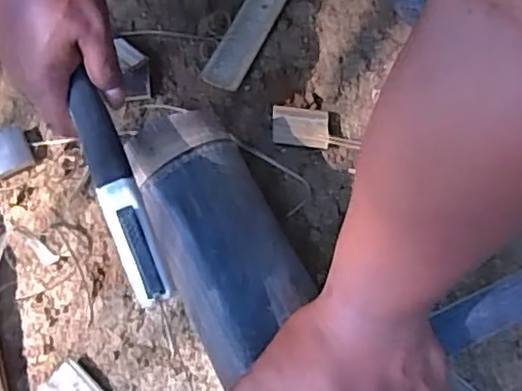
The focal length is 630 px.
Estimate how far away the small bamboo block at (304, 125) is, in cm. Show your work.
Endpoints: (271, 124), (329, 132)
Actual size ≈ 5.2 cm
Apparent size = √((329 − 271)² + (132 − 124)²) = 59 px
Depth = focal length × actual size / apparent size = 630 × 5.2 / 59 = 55.5 cm
